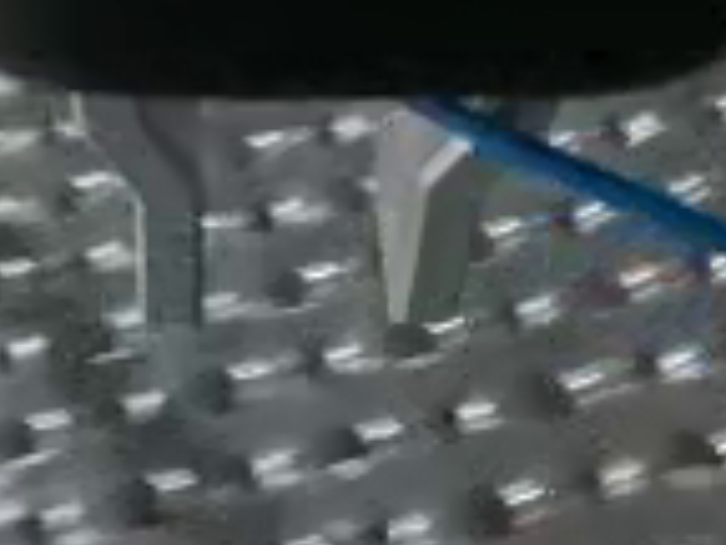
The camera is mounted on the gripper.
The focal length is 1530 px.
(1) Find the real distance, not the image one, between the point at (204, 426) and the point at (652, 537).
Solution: 6 cm.
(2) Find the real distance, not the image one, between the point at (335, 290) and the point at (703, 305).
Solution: 5 cm.
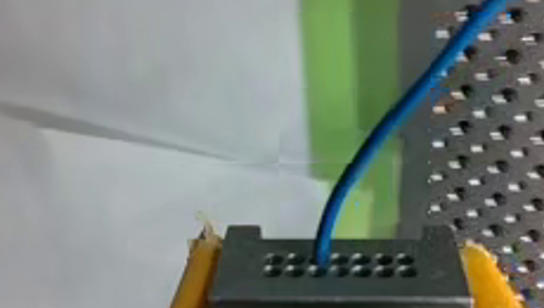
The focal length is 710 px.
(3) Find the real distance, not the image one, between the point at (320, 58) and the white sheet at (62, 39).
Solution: 16 cm.
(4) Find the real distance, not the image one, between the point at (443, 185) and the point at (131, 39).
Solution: 19 cm.
